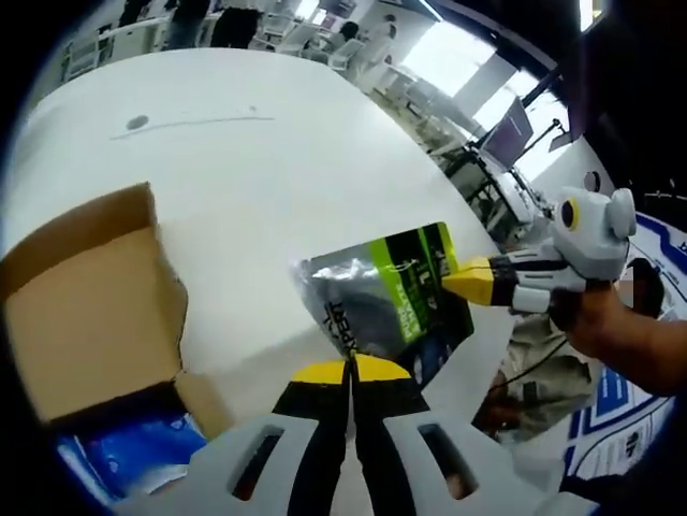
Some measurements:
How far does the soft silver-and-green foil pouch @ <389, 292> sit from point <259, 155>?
0.251m.

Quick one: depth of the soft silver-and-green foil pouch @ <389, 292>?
0.148m.

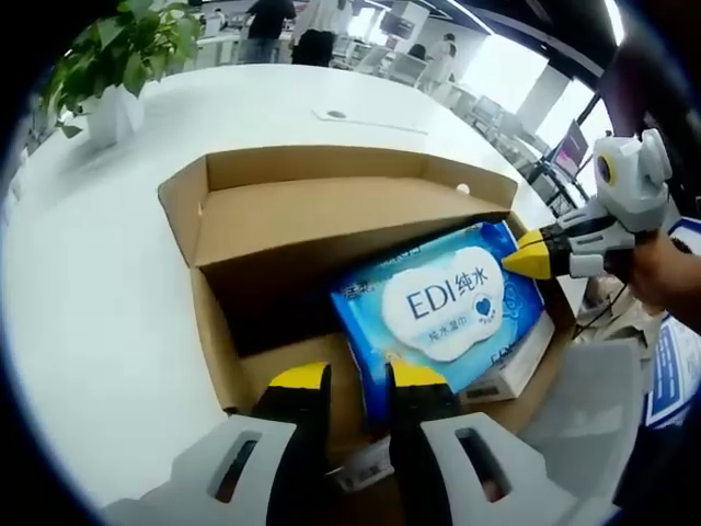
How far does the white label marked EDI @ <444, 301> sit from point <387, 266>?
0.047m.

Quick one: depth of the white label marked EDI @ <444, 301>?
0.150m.

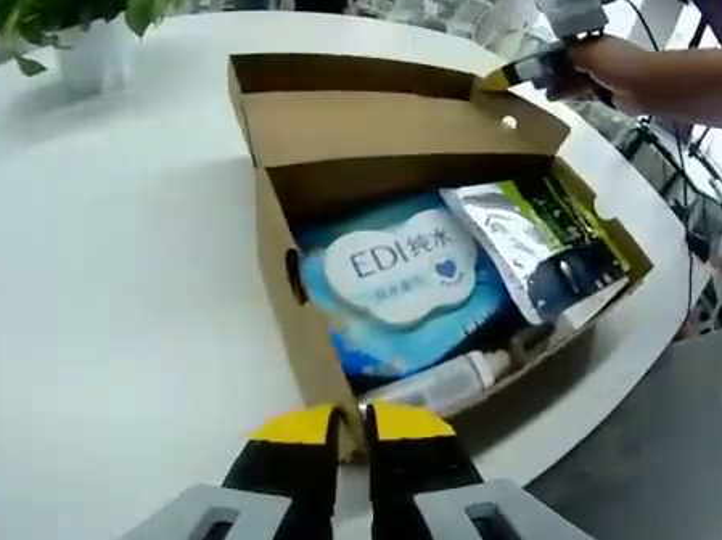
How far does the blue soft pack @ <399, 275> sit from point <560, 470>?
0.198m.

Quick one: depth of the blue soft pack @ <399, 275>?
0.221m.

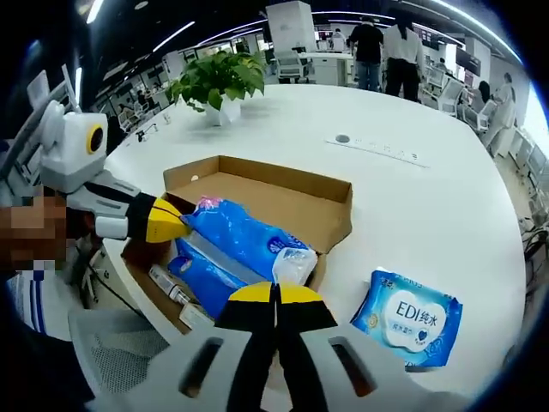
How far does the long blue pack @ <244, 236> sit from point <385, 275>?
0.186m.

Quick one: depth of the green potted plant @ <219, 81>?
0.491m.

